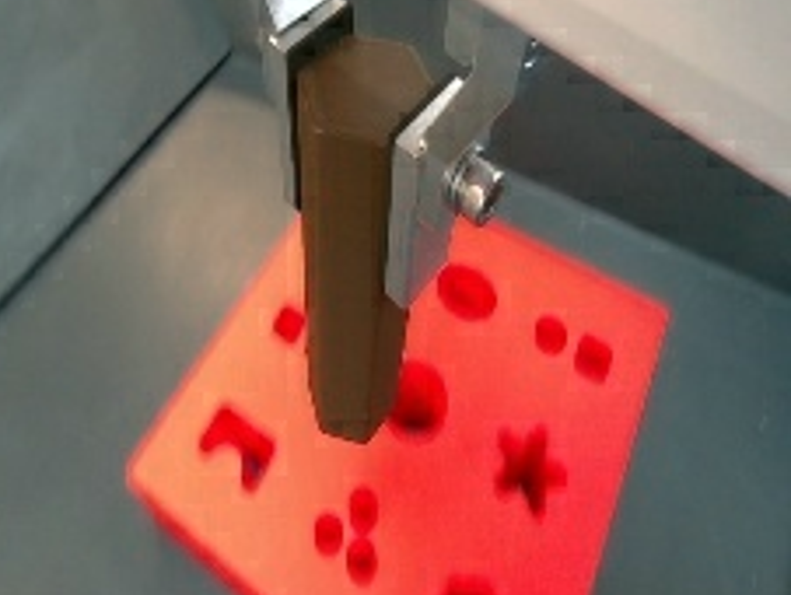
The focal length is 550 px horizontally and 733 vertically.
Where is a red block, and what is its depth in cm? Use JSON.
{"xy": [442, 572], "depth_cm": 26.4}
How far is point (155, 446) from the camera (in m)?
0.308
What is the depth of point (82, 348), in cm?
40.7
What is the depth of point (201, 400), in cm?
31.9
